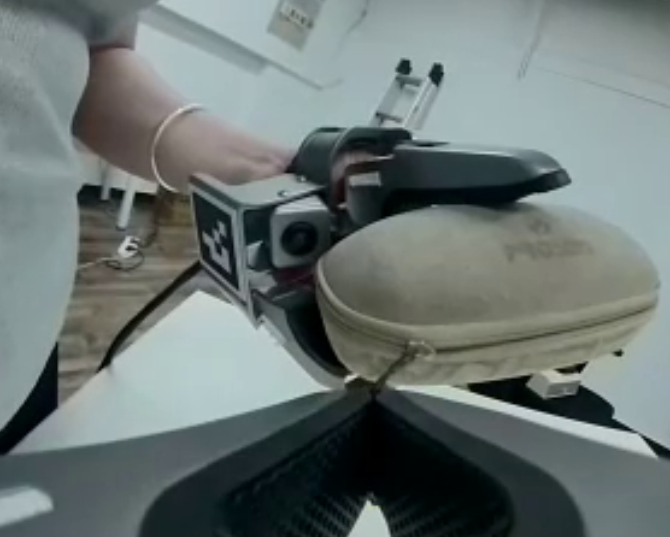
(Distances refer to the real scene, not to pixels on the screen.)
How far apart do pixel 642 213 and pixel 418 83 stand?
6.172ft

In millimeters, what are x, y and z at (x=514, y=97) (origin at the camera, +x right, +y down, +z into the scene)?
(1253, -1186, 2178)

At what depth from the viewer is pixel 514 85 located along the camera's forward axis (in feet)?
7.110

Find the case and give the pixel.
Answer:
[495, 287]

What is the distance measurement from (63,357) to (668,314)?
9.981ft

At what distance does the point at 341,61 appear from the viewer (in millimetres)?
3082

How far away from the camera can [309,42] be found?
2.810m

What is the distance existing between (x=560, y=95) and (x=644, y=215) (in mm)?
975

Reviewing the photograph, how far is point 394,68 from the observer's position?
9.020 ft

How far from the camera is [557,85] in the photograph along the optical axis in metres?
1.983

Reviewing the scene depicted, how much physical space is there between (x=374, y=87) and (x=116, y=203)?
2.303 m

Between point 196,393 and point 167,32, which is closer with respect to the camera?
point 196,393

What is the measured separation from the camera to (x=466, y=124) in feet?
7.896

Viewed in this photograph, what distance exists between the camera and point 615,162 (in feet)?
5.926

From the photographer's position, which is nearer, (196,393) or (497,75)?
(196,393)

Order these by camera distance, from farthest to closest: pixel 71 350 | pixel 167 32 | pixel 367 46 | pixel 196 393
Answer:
pixel 367 46
pixel 167 32
pixel 71 350
pixel 196 393

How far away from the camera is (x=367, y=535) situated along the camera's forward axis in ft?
0.936

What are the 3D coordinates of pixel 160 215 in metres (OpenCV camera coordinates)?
(-1.287, -0.362, 2.564)
